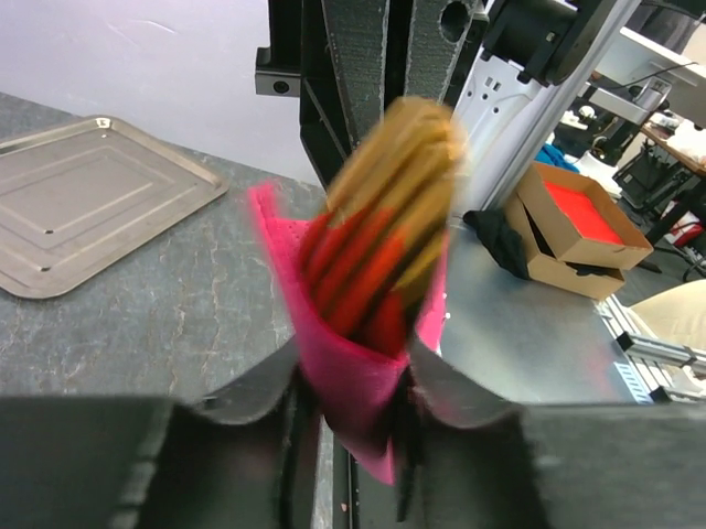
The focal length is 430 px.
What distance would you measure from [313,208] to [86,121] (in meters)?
0.383

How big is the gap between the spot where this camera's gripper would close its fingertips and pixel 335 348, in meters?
0.063

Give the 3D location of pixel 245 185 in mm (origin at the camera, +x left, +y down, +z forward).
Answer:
(190, -134, 720)

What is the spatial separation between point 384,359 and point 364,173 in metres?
0.038

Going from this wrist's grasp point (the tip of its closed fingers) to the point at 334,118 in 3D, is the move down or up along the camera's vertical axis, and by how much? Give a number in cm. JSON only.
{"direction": "up", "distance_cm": 6.8}

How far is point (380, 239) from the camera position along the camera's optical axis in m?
0.077

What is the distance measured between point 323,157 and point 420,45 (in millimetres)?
58

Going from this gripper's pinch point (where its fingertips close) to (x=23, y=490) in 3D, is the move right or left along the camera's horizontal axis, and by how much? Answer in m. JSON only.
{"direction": "left", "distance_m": 0.022}

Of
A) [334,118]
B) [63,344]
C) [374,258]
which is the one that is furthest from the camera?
[63,344]

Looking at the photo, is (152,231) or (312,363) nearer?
(312,363)

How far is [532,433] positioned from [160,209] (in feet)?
2.100

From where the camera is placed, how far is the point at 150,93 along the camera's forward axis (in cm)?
70.9

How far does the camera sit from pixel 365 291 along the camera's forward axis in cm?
8.2

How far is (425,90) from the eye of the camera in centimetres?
12.1

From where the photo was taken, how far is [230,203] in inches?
26.31

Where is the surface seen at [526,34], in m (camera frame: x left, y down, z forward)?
(-0.163, -0.225, 0.416)

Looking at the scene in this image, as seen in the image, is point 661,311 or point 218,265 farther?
point 661,311

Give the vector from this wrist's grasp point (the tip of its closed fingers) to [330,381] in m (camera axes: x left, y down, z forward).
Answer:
(0.005, 0.006, -0.056)

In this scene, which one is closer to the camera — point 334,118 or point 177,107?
point 334,118

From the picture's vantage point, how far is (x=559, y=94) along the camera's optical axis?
741 mm

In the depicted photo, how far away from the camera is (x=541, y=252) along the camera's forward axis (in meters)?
0.769

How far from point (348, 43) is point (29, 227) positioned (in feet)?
1.774

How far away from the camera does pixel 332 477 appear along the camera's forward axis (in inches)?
16.18

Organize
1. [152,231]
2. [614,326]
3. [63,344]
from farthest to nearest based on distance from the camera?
[614,326]
[152,231]
[63,344]

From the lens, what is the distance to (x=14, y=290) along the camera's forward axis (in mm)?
427

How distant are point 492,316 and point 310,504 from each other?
24.47 inches

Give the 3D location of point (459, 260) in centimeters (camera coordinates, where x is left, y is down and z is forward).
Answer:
(-18.1, -1.0, 78.2)
